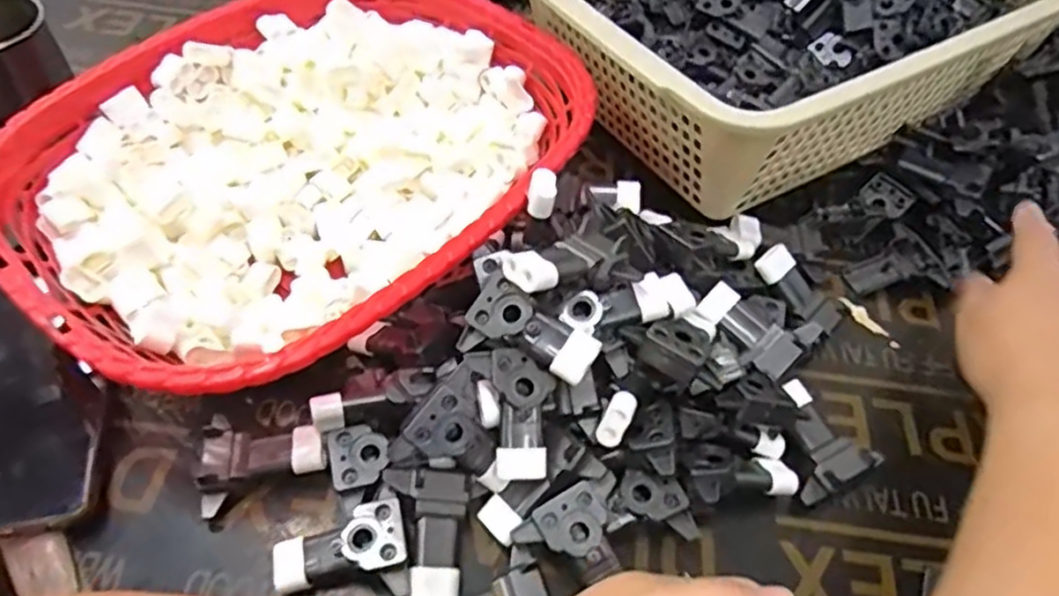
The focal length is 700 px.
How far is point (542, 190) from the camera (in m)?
0.381
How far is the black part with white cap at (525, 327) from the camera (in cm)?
36.2
